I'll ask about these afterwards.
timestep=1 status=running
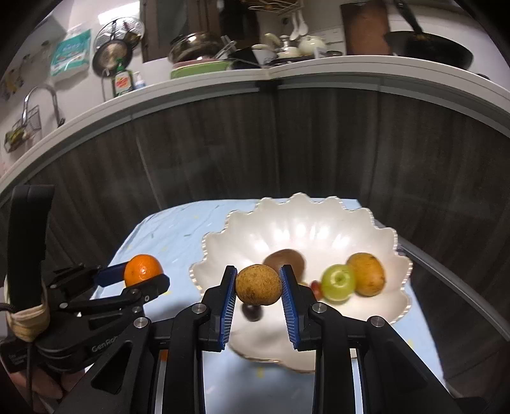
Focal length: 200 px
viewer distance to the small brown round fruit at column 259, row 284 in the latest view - 101 mm.
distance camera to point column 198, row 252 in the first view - 356 mm.
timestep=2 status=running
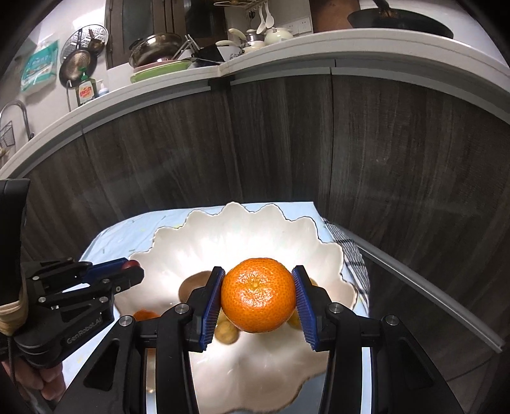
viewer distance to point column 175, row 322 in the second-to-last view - 65 mm.
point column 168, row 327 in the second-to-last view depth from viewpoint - 66 mm.
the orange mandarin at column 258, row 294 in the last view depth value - 91 mm.
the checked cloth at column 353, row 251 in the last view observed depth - 291 mm.
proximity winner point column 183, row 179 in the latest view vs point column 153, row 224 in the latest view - Point column 153, row 224 in the latest view.
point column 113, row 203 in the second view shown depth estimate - 470 mm.
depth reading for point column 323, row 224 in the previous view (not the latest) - 332 mm.
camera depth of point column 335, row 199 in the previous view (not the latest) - 325 mm.
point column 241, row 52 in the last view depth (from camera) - 807 mm.
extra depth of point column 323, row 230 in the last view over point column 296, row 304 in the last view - 231 mm.
